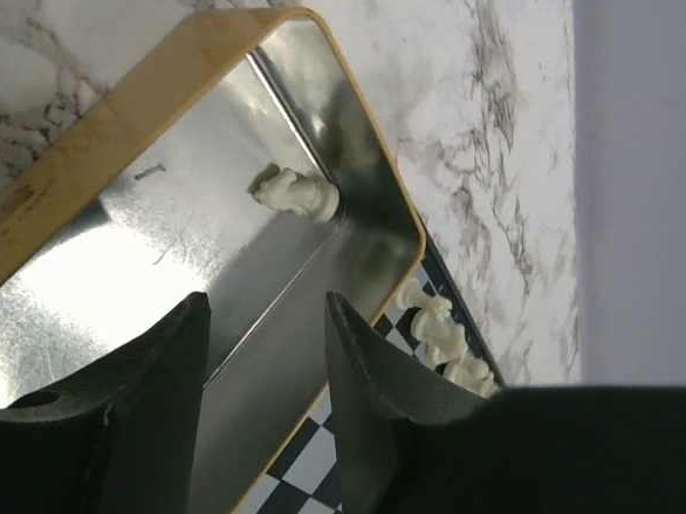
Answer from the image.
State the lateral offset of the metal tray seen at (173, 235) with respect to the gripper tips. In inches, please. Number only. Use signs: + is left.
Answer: 1.4
